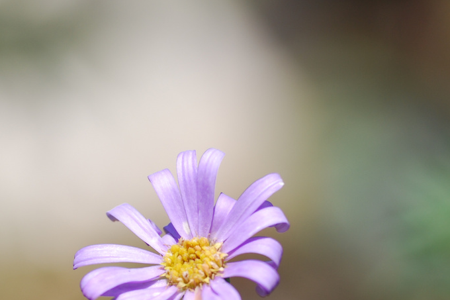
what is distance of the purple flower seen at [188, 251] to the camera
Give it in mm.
124
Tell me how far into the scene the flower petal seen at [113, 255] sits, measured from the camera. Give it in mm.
118
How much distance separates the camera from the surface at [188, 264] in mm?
121
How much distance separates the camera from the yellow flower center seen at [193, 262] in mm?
122
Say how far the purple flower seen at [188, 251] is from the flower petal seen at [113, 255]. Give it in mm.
11
